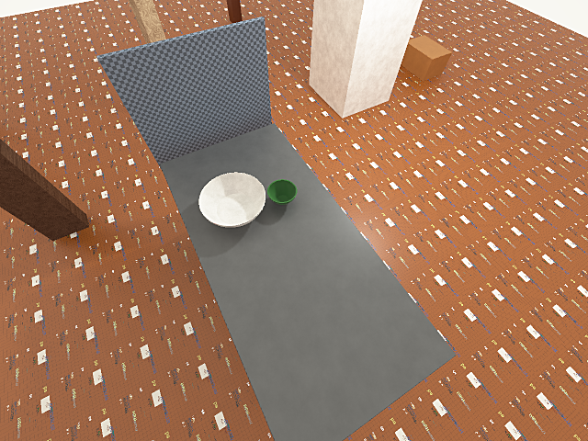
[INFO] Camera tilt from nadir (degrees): 32
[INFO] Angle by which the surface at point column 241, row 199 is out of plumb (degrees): 90
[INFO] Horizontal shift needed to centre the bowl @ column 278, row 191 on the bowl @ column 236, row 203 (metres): 0.197
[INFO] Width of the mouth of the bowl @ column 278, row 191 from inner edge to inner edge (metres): 0.111
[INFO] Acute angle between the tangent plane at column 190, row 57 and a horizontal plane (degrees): 90
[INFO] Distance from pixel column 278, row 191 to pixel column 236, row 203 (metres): 0.183
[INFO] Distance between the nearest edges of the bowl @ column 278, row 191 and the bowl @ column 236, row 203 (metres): 0.011
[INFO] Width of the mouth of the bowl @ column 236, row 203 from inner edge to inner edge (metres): 0.254
